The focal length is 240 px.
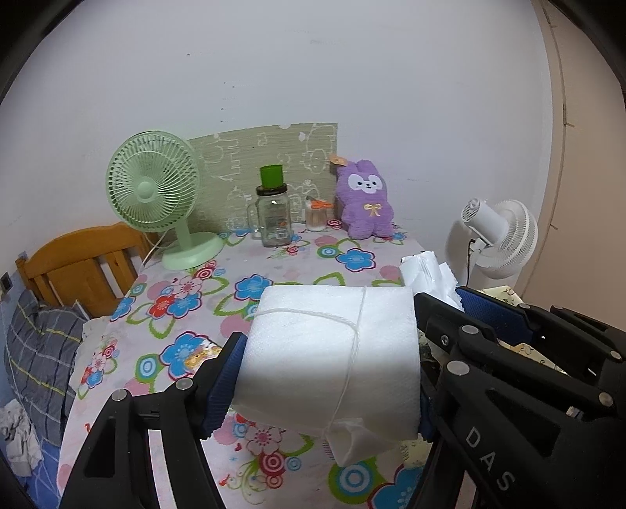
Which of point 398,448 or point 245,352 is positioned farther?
point 398,448

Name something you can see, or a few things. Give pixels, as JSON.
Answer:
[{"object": "table", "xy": [274, 282]}]

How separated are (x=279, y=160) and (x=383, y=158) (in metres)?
0.29

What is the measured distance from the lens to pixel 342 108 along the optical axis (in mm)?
530

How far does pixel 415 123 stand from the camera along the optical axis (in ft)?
1.87

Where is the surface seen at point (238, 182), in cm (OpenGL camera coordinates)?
(-20.8, 24.7, -60.0)

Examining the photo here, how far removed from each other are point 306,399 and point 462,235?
3.138ft

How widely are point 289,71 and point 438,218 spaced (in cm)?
66.8

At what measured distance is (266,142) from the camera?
1.818ft

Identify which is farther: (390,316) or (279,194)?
(279,194)

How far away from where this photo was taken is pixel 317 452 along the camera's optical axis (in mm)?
199

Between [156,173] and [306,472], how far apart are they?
0.50 m

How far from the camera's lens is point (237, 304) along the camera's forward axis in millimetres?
399

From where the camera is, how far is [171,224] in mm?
434

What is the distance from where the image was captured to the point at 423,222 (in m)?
0.76

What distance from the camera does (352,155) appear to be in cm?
60.7

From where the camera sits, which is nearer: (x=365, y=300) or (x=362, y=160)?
(x=365, y=300)

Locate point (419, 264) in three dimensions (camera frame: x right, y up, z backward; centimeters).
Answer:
(6.0, 0.5, -13.1)
